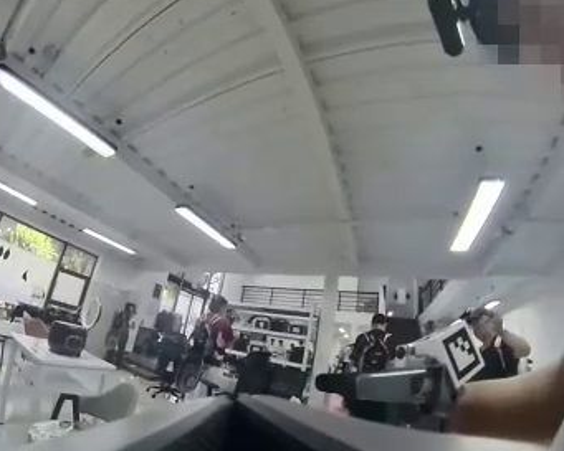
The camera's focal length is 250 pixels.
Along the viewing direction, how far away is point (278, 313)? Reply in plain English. Point (278, 313) appears at a camera distance of 388 cm.
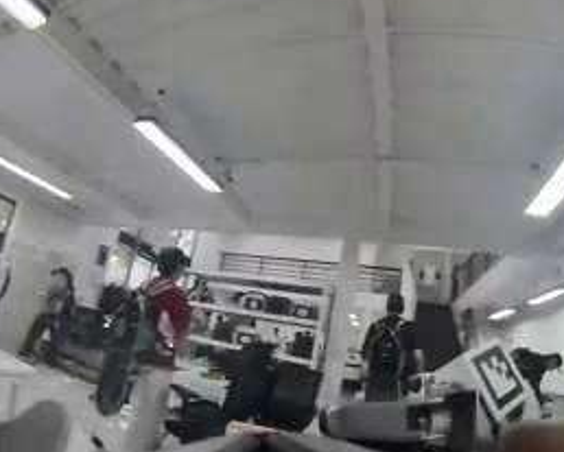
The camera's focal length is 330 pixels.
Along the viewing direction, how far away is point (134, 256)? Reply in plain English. Point (134, 256) appears at a camera distance of 423 cm.
